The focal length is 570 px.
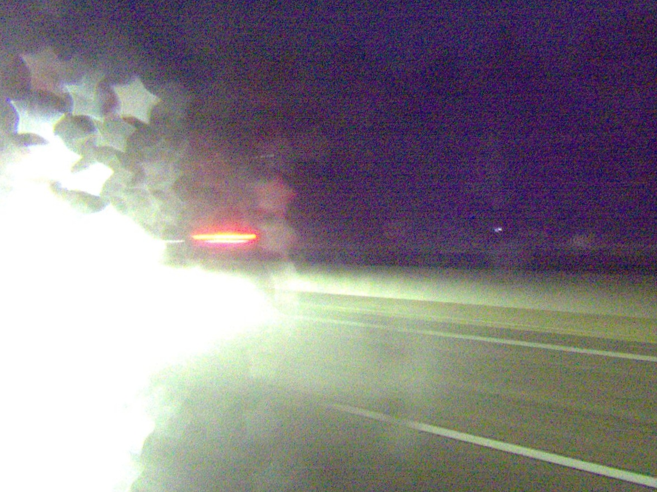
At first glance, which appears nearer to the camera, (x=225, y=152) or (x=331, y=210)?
(x=331, y=210)

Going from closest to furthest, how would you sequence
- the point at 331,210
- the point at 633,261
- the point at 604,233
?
the point at 633,261, the point at 604,233, the point at 331,210

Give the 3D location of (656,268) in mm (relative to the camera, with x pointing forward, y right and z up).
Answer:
(10089, 5650, -370)

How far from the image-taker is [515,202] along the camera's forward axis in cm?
3560

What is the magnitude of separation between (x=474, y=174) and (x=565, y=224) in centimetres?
578

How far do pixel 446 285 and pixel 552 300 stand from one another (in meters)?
1.85

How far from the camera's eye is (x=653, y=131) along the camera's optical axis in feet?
116

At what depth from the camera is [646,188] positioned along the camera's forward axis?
29953 mm

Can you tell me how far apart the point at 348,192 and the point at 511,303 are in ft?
104

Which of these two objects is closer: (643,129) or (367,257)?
(367,257)

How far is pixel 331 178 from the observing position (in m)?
43.1

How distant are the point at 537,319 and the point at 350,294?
12.3ft

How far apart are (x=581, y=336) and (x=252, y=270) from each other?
24.2 feet

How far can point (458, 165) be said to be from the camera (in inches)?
1360

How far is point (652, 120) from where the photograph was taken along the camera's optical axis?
115 ft

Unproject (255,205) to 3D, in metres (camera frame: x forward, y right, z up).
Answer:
(37.37, -4.82, 2.62)

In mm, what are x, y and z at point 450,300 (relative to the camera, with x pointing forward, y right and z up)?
(10084, 2130, -922)

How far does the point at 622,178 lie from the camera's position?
1379 inches

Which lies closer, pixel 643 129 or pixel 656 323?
pixel 656 323

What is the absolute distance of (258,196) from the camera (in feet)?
123

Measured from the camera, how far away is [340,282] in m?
11.7

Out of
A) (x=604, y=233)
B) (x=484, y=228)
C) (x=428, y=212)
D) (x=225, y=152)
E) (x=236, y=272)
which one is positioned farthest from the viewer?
(x=225, y=152)

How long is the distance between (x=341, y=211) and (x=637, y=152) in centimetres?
1863
